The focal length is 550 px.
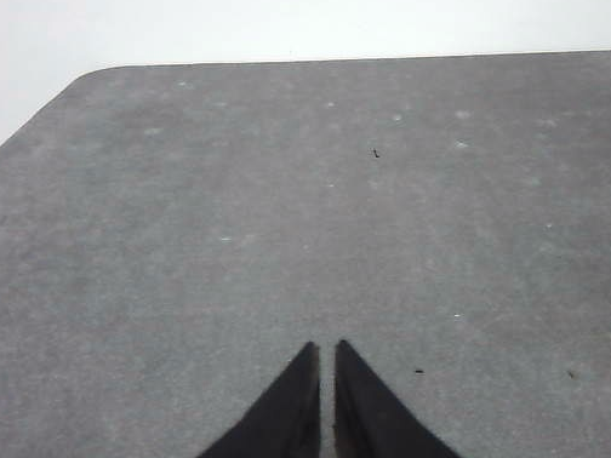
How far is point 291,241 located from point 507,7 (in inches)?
19.08

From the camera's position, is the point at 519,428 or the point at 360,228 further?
the point at 360,228

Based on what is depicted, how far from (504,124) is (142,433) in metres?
0.420

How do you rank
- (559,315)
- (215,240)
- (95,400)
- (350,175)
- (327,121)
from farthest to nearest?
(327,121), (350,175), (215,240), (559,315), (95,400)

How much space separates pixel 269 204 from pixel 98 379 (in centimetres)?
18.0

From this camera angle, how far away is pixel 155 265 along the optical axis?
1.154 feet

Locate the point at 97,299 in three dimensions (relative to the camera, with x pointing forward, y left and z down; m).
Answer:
(0.327, 0.121, 0.041)

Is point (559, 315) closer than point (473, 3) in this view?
Yes

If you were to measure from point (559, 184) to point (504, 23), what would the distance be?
34.8 centimetres

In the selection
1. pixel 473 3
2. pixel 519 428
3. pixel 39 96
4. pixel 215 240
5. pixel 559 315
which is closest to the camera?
pixel 519 428

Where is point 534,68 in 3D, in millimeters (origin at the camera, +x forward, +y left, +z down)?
(647, -272, -192)

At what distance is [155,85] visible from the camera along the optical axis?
2.131ft

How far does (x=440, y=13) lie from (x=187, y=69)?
1.053 ft

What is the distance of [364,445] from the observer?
8.1 cm

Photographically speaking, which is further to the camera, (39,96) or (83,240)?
(39,96)

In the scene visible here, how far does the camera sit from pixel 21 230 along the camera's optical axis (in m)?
0.395

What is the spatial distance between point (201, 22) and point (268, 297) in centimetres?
47.7

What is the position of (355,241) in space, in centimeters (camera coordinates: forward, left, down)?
(36.4, -3.3, 0.8)

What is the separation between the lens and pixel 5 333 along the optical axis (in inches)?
12.07

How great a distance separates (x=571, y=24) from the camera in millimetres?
678

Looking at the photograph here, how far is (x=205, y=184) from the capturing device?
1.446ft

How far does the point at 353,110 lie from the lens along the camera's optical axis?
22.01 inches

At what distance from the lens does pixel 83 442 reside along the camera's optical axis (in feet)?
0.805
